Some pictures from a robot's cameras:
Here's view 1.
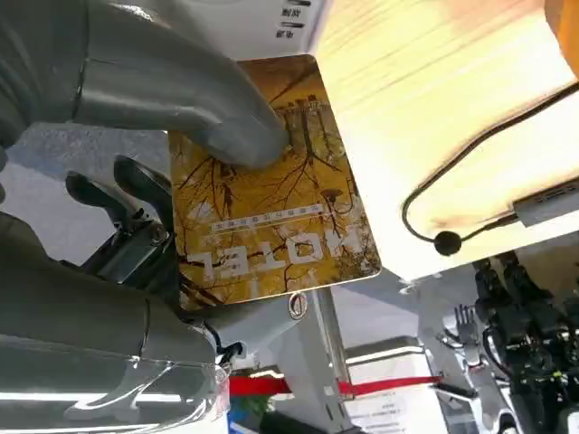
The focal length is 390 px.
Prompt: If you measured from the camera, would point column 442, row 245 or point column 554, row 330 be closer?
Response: Point column 442, row 245

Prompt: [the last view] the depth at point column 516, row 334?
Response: 5.7 ft

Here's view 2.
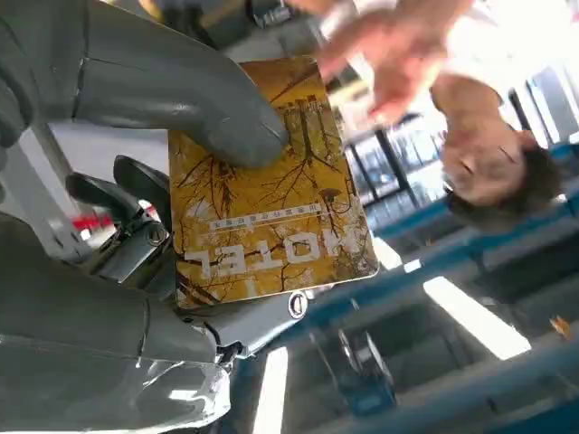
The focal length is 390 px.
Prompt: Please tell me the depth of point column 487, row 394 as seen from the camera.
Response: 7.2 ft

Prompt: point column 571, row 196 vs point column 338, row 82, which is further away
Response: Point column 571, row 196

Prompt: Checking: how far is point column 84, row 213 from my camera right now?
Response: 5.6 ft

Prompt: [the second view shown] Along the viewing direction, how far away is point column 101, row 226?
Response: 5.8 ft

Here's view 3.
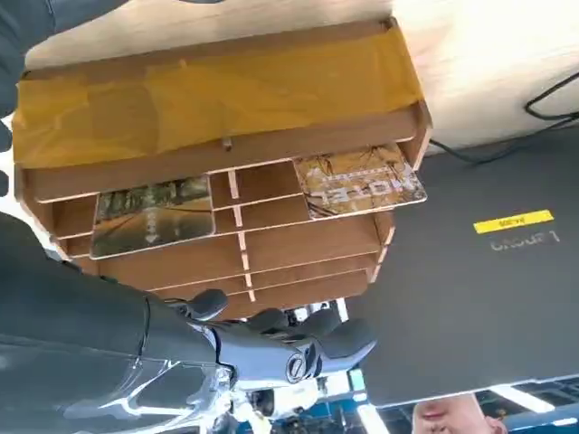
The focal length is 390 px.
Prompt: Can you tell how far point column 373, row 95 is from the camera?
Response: 0.7 ft

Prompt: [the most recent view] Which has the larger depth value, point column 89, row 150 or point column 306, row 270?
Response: Point column 306, row 270

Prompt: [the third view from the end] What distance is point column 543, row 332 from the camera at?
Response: 5.8 ft

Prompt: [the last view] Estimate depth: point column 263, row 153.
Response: 0.7 ft

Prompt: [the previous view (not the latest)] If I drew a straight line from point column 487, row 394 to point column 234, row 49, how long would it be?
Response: 9.3 ft

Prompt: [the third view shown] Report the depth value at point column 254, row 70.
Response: 0.7 ft

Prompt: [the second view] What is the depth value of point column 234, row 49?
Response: 9.7 ft

